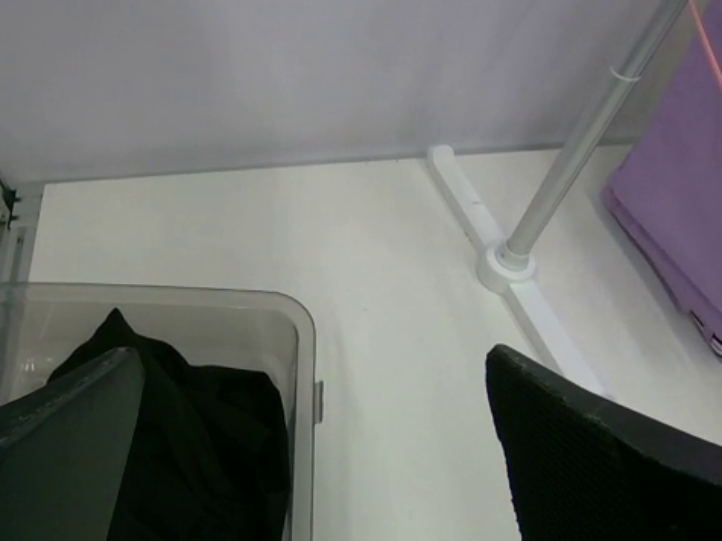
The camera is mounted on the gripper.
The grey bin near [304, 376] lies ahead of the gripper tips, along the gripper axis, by 6.6 inches.
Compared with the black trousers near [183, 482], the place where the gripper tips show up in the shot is higher.
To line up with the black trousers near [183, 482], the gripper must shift left.
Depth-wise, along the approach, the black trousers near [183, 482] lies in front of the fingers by 3.3 inches.
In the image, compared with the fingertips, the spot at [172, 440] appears lower.
